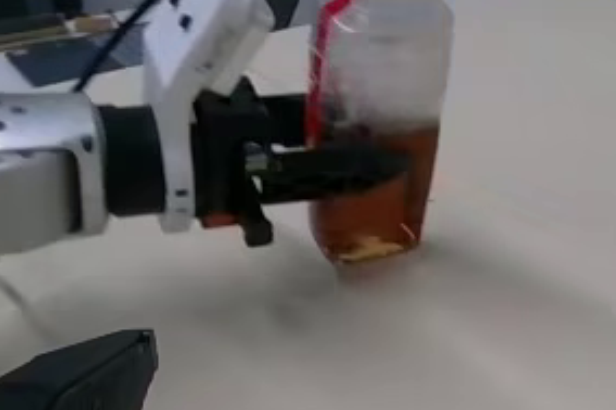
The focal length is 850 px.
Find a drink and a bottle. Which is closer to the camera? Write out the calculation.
Drink: pixel (365, 226), depth ≈ 40.3 cm
Bottle: pixel (380, 42), depth ≈ 34.4 cm
Comparison: 34.4 < 40.3
Closer to the camera: bottle
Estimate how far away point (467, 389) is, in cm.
36.1
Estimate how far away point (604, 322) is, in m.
0.40
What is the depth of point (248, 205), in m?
0.36
